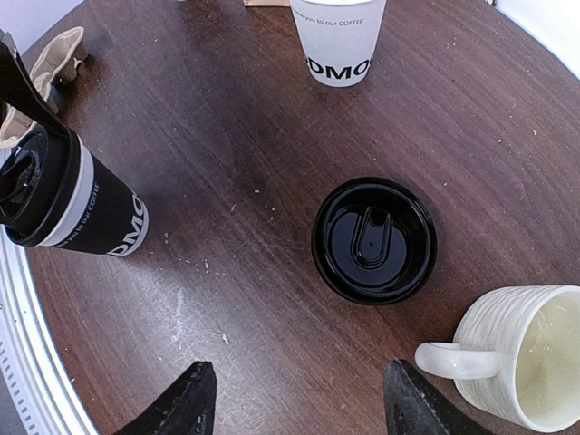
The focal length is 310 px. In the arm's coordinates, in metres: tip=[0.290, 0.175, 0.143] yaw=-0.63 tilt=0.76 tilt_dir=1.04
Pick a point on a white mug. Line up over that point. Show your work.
White mug: at (512, 357)
Where the gripper would land: (315, 346)
Gap right in the picture ~ 0.111 m
Gap up in the picture ~ -0.011 m
Picture right, in the arm's axes = (cos(yaw), sin(yaw)) = (cos(-0.63), sin(-0.63)) = (0.808, -0.589)
Picture up, in the arm's axes = (-sin(yaw), cos(yaw)) = (0.589, 0.808)
Move = gap right * picture right + gap up * picture up = 0.111 * (0.808, -0.589) + (-0.011) * (0.589, 0.808) = (0.083, -0.074) m
New position = tip + move = (0.290, 0.175) + (0.083, -0.074) = (0.373, 0.101) m
Distance to move = sqrt(0.083**2 + (-0.074)**2) = 0.111 m
Lined up already (within 0.02 m)? 0.111 >= 0.02, so no
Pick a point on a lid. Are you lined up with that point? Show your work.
Lid: at (373, 233)
Where the gripper would land: (315, 346)
Gap right in the picture ~ 0.045 m
Gap up in the picture ~ 0.080 m
Picture right, in the arm's axes = (cos(yaw), sin(yaw)) = (cos(-0.63), sin(-0.63)) = (0.808, -0.589)
Picture up, in the arm's axes = (-sin(yaw), cos(yaw)) = (0.589, 0.808)
Move = gap right * picture right + gap up * picture up = 0.045 * (0.808, -0.589) + 0.080 * (0.589, 0.808) = (0.083, 0.038) m
New position = tip + move = (0.290, 0.175) + (0.083, 0.038) = (0.373, 0.213) m
Distance to move = sqrt(0.083**2 + 0.038**2) = 0.091 m
Lined up (within 0.02 m)? 0.091 >= 0.02, so no
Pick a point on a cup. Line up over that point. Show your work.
Cup: at (63, 199)
Where the gripper would land: (315, 346)
Gap right in the picture ~ -0.139 m
Gap up in the picture ~ 0.079 m
Picture right, in the arm's axes = (cos(yaw), sin(yaw)) = (cos(-0.63), sin(-0.63)) = (0.808, -0.589)
Picture up, in the arm's axes = (-sin(yaw), cos(yaw)) = (0.589, 0.808)
Move = gap right * picture right + gap up * picture up = -0.139 * (0.808, -0.589) + 0.079 * (0.589, 0.808) = (-0.066, 0.146) m
New position = tip + move = (0.290, 0.175) + (-0.066, 0.146) = (0.224, 0.321) m
Distance to move = sqrt((-0.066)**2 + 0.146**2) = 0.160 m
Lined up already (within 0.02 m)? 0.160 >= 0.02, so no
